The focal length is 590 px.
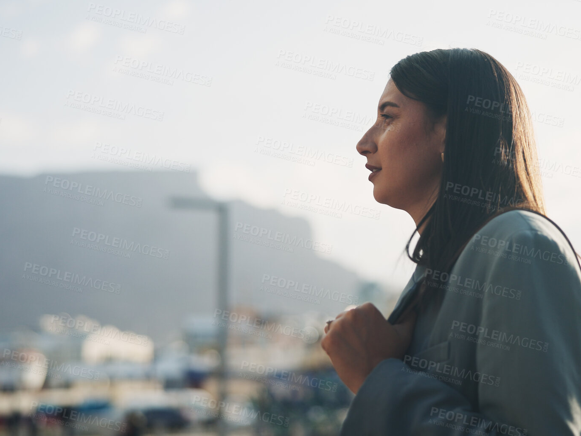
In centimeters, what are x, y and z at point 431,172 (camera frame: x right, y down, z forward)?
(35, -12, 146)

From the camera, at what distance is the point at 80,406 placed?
4417 centimetres

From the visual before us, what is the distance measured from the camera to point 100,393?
58.2m

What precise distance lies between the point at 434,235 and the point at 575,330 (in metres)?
0.41

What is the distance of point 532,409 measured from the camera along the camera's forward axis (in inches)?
37.6

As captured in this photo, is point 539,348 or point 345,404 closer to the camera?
point 539,348

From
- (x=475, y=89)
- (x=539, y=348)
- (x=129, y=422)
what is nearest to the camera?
(x=539, y=348)

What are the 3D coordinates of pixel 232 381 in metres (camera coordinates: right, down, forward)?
(-7.75, 22.01, 79.71)

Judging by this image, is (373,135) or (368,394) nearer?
(368,394)

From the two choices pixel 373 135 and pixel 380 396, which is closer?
pixel 380 396

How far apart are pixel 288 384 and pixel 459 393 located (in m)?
30.5

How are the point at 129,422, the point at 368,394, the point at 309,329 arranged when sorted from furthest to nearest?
the point at 309,329, the point at 129,422, the point at 368,394

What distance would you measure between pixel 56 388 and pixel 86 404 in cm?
2254

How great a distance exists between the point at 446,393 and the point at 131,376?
85.9 metres

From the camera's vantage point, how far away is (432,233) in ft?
4.49

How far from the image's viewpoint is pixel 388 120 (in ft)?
4.96

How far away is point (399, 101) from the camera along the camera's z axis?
4.89 feet

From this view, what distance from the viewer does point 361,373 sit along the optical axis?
48.9 inches

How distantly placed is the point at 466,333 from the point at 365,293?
69.6 m

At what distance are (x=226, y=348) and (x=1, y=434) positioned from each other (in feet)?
61.2

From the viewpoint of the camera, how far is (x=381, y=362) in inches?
47.6

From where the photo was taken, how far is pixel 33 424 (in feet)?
95.7

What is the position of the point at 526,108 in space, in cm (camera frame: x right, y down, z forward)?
(61, -28, 148)
